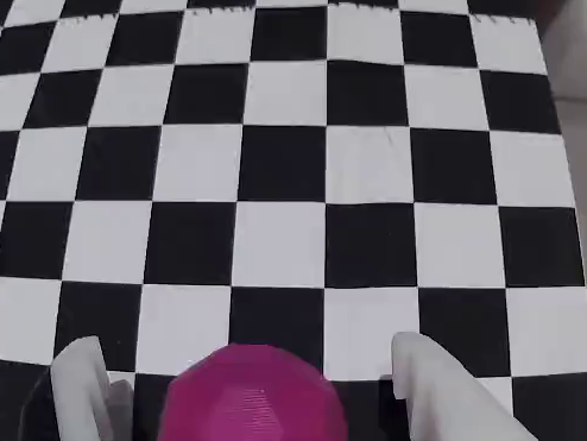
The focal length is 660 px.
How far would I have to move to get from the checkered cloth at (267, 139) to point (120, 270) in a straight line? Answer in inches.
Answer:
1.8 inches
